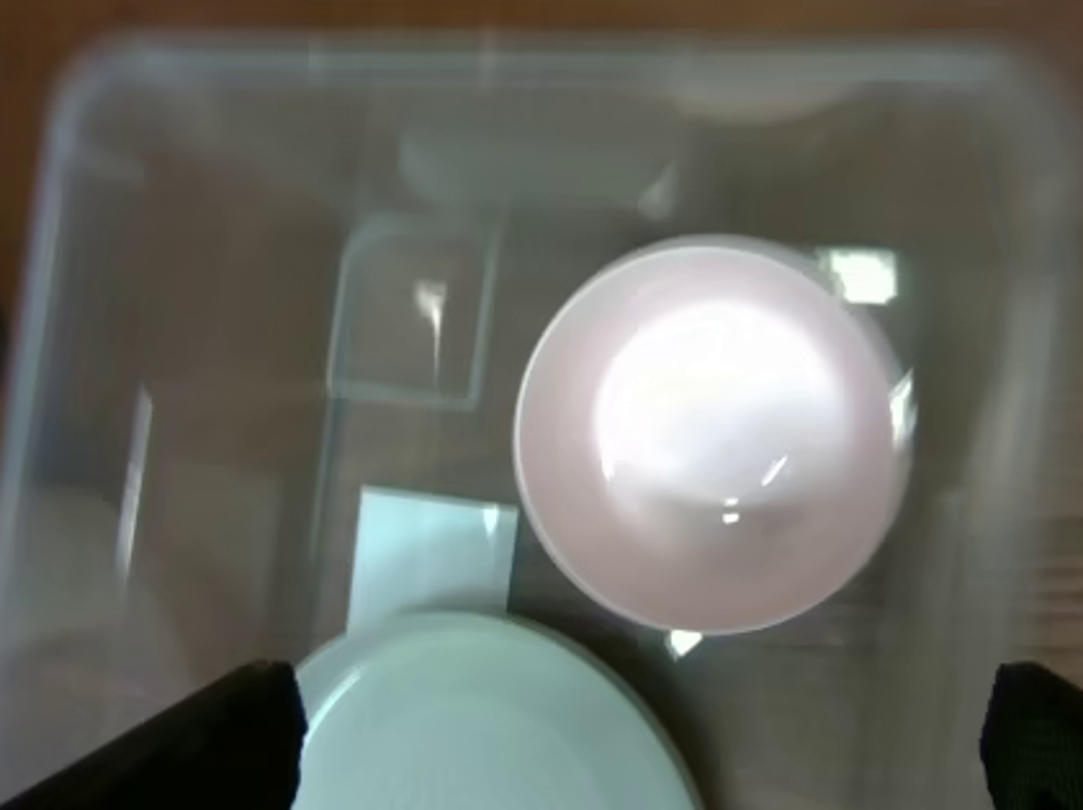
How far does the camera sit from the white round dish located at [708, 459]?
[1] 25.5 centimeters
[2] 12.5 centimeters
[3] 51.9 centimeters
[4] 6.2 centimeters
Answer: [1]
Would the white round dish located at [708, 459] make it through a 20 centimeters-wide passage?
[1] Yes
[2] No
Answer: [1]
